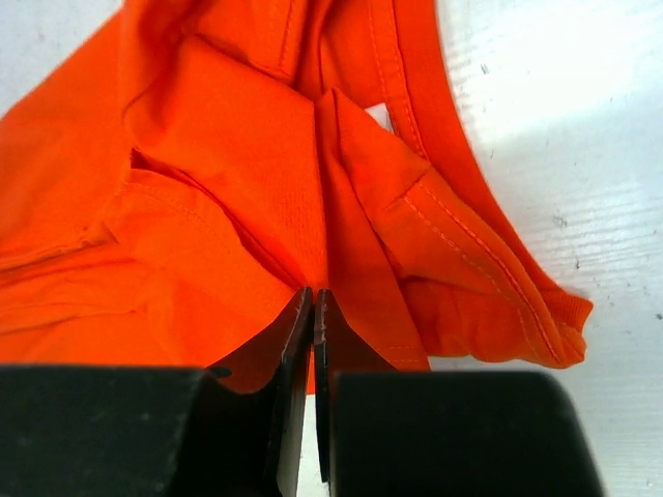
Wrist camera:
- In this picture, how far from the camera is the point at (464, 318)?
- approximately 16.6 cm
- Would you say the point at (632, 426) or the point at (31, 145) is farther from the camera?
- the point at (31, 145)
- Report the depth value at the point at (328, 57).
- approximately 17.0 cm
- What's the camera depth reading for the point at (109, 88)?
- approximately 22.4 cm
- Depth estimate for the point at (241, 38), please.
- approximately 17.8 cm
